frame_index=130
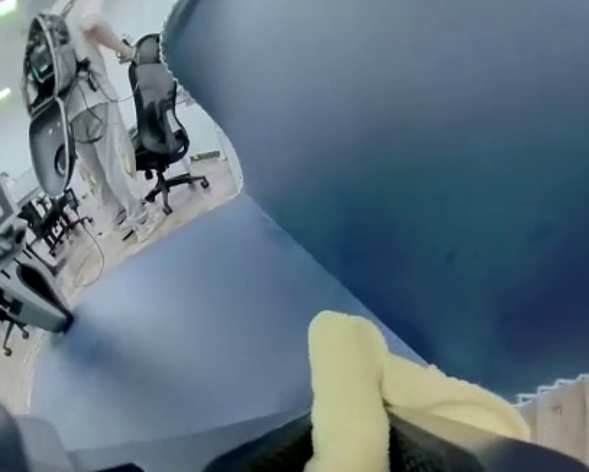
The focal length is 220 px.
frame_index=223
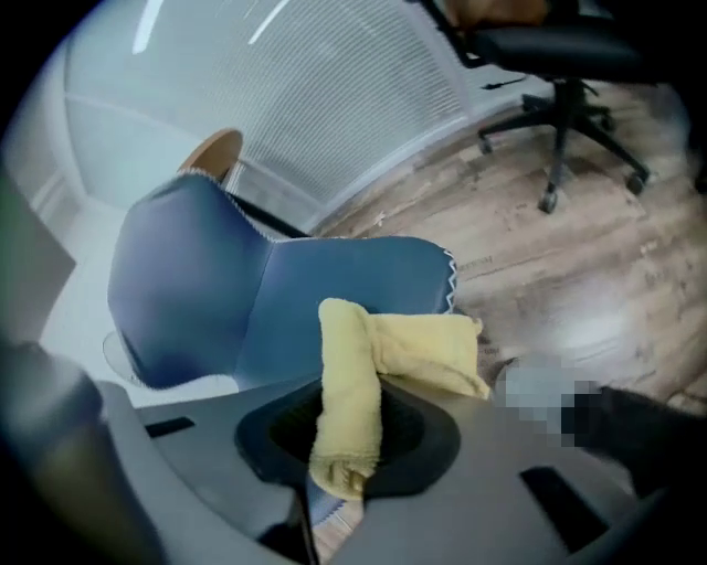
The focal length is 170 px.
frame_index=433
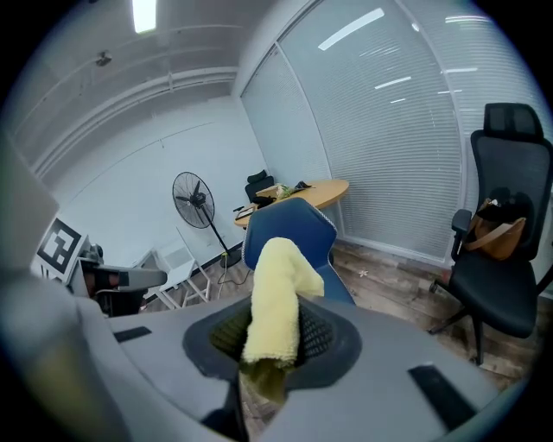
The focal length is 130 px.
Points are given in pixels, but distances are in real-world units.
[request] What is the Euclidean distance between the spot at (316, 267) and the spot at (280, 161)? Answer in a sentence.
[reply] Measured point to point, the spot at (316, 267) and the spot at (280, 161) are 1.493 m apart.
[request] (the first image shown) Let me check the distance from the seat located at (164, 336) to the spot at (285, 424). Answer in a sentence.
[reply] From the seat located at (164, 336) to the spot at (285, 424) it is 0.138 m.
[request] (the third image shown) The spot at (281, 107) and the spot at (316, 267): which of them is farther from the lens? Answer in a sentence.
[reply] Comparing how far the spot at (281, 107) and the spot at (316, 267) are from the camera, the farther is the spot at (281, 107).
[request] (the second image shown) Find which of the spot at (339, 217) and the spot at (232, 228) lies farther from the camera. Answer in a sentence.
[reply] Ranking the spot at (339, 217) and the spot at (232, 228) by depth, the farther comes out as the spot at (339, 217).
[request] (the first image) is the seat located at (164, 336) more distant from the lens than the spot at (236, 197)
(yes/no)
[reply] no
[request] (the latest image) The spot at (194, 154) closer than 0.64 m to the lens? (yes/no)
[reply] no
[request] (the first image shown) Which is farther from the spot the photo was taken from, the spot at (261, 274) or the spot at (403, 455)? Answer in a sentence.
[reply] Of the spot at (261, 274) and the spot at (403, 455), the more remote from the camera is the spot at (261, 274).
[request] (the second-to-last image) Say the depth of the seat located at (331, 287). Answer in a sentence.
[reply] The range from the camera to the seat located at (331, 287) is 0.172 m.
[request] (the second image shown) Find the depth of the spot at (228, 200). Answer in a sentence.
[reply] Measured from the camera, the spot at (228, 200) is 0.259 m away.
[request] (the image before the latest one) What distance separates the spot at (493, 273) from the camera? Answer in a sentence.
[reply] The spot at (493, 273) is at a depth of 0.387 m.
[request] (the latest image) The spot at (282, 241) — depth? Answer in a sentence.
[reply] From where the picture was taken, the spot at (282, 241) is about 0.115 m away.
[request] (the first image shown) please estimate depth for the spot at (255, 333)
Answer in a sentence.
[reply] In camera coordinates, the spot at (255, 333) has a depth of 0.140 m.
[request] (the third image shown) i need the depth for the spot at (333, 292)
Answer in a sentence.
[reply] The distance between the lens and the spot at (333, 292) is 0.507 m.
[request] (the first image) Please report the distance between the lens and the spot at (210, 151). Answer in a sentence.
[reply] Looking through the camera, the spot at (210, 151) is about 2.572 m away.
